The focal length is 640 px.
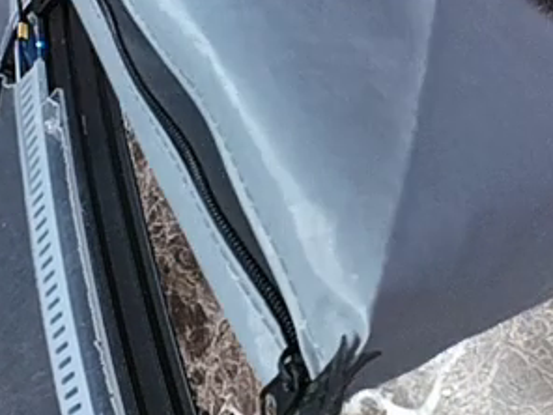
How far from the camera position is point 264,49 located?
0.123 metres

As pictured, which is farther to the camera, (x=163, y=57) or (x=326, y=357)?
(x=163, y=57)

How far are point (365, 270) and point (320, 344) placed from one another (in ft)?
0.044

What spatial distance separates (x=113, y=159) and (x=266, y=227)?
32.2 cm

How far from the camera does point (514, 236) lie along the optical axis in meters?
0.111

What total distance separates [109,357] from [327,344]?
31.2cm

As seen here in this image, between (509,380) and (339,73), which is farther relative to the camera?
(509,380)

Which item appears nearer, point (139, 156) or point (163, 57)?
point (163, 57)

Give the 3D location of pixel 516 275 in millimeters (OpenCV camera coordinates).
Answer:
(45, 13, 114)

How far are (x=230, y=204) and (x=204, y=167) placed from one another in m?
0.013

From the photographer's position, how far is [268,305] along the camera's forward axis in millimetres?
114

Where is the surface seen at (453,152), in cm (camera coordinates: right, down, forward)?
(3.1, -1.0, 11.1)

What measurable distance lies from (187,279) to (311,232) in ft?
0.830

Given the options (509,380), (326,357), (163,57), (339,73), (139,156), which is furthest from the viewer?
(139,156)

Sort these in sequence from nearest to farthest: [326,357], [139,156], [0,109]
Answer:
[326,357] → [139,156] → [0,109]

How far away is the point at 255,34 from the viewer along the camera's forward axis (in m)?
0.125

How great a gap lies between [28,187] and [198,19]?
394 mm

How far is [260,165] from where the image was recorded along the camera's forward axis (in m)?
0.111

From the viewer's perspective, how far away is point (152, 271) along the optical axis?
368 mm

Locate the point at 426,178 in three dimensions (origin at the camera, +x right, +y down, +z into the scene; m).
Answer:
(0.025, -0.005, 0.106)

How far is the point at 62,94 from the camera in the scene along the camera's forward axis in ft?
1.566

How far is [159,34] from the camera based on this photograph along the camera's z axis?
0.143 meters

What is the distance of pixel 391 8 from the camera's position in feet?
0.432
